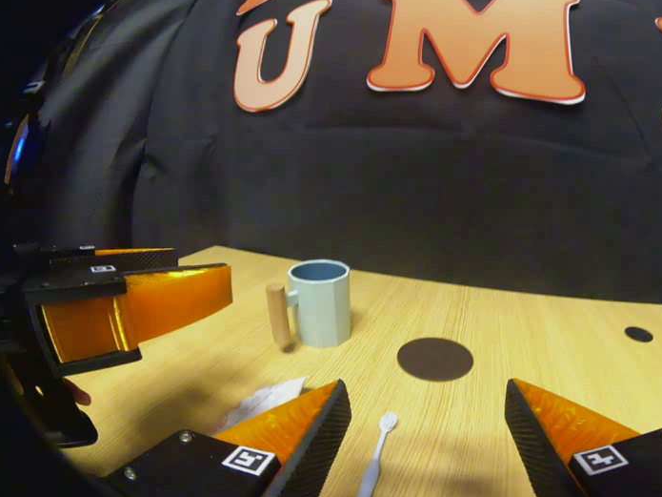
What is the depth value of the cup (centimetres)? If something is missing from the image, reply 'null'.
34.1 cm
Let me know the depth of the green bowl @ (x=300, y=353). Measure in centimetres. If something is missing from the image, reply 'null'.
null
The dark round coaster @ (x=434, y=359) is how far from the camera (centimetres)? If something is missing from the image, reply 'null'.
31.4 cm
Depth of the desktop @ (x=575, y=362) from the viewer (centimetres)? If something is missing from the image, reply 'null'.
25.5 cm
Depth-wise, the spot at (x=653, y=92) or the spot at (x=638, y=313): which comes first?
The spot at (x=653, y=92)
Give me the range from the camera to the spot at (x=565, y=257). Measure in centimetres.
41.4 cm
